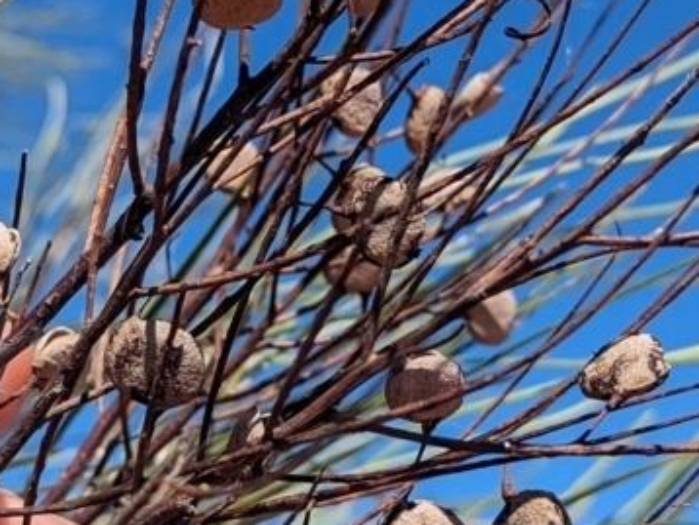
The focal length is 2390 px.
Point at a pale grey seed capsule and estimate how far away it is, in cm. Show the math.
Position in the image: (155, 362)
Endpoints: (106, 336), (202, 387)
Span in pixels = √((202 − 106)² + (387 − 336)²) = 109 px
Actual span ≈ 1.4 cm
Distance = focal length × actual span ÷ span in pixels = 2390 × 1.4 ÷ 109 = 30.7 cm
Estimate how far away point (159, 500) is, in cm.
30.9
